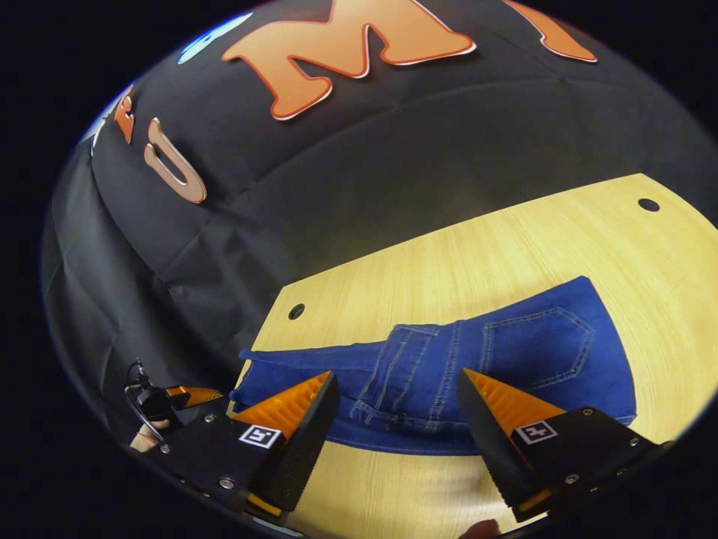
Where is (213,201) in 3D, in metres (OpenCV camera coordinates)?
(-0.371, -0.193, 0.500)

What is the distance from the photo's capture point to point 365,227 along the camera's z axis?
1.647 ft

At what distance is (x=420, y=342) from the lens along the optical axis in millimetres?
268

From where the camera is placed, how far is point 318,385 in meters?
0.131

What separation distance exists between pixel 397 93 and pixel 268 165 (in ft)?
0.930

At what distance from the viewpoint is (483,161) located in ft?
1.113

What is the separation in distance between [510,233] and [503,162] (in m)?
0.151

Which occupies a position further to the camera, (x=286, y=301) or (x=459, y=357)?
(x=286, y=301)

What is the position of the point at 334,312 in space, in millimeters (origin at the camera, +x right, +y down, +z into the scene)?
(-52, 100, 489)

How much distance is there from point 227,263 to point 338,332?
0.438 meters

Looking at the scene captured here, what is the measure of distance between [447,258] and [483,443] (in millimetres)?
376

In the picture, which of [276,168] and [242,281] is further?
[242,281]

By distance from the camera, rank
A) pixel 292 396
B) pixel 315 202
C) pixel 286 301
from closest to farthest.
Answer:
pixel 292 396 < pixel 315 202 < pixel 286 301

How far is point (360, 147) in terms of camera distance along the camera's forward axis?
0.364m

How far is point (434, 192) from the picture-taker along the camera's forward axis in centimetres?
41.1

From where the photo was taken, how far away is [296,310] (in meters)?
0.583

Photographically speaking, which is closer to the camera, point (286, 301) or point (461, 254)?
point (461, 254)

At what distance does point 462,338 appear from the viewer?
9.60 inches

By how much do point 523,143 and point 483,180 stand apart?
118mm

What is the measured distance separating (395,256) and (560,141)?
0.447 meters

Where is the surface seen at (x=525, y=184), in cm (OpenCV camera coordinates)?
(30.9, -18.9, 35.0)

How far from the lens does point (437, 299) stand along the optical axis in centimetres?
36.3

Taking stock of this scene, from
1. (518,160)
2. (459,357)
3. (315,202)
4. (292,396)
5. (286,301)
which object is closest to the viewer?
(292,396)
